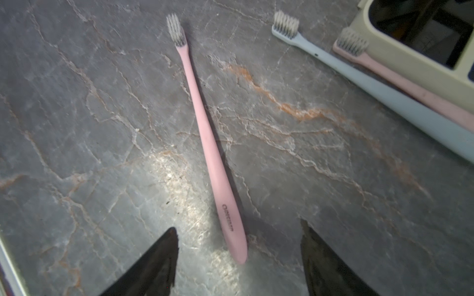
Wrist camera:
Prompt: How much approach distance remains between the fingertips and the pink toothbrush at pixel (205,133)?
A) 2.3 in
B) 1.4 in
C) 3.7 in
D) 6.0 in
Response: A

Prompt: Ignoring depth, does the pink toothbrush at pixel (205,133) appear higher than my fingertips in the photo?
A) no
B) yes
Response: B

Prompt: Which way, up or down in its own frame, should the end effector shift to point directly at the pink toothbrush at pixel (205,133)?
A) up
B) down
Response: A

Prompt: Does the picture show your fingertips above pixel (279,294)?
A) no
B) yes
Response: B

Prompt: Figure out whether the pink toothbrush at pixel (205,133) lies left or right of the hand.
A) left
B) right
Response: A

